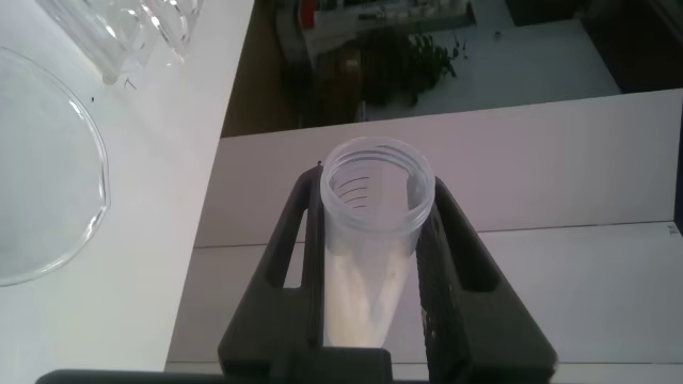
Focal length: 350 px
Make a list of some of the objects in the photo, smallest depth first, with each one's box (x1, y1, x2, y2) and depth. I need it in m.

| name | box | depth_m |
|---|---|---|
| clear glass petri dish | [0, 47, 109, 286] | 0.230 |
| green plant | [358, 30, 458, 107] | 3.816 |

